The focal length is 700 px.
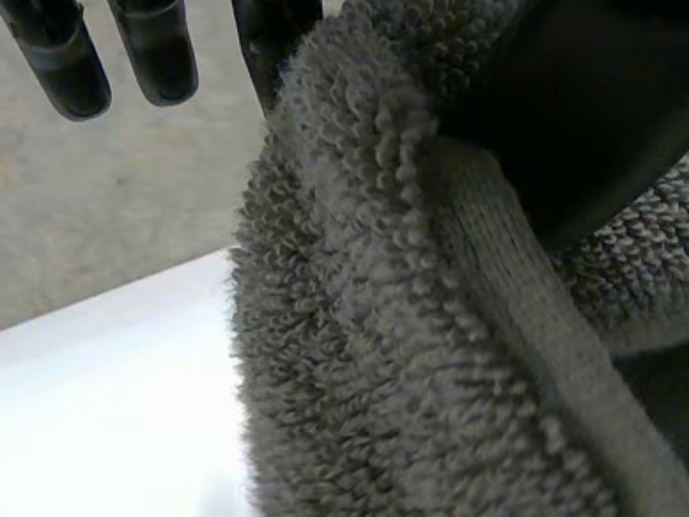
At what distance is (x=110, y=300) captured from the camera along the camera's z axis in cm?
68.8

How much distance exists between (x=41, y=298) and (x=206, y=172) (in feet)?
0.688

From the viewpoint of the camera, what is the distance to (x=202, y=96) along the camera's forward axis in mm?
704

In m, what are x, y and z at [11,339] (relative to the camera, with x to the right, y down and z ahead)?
(-0.311, 0.076, 0.657)

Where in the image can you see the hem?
[514, 308]

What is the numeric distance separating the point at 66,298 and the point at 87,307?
0.153 ft

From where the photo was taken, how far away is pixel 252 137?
2.367 feet

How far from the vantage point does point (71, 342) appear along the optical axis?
1.953 ft

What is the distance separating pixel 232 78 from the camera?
706 mm

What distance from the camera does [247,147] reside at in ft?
2.372

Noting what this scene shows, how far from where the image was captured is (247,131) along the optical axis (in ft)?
2.362

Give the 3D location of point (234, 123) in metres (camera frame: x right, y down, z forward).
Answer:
(-0.110, -0.136, 0.716)

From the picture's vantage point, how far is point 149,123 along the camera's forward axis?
0.699 metres
